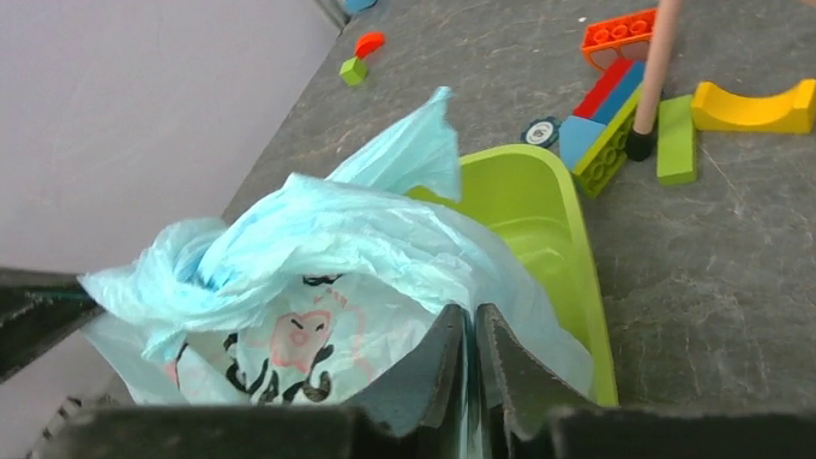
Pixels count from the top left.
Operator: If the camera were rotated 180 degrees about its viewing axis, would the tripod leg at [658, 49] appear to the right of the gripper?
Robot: no
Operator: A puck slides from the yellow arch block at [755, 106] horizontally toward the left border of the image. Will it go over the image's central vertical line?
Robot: yes
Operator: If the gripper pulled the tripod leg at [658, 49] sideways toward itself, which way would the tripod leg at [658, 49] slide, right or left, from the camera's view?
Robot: left
